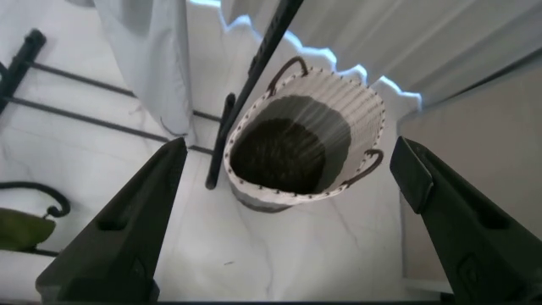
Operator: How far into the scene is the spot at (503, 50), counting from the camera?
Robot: 114.4 cm
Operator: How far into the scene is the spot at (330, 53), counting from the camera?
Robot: 140.2 cm
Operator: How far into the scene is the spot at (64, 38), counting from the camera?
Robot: 100.2 cm
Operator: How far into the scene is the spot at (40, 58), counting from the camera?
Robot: 95.2 cm
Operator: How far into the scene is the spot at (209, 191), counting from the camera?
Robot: 101.3 cm
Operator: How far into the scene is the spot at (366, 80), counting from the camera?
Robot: 145.9 cm
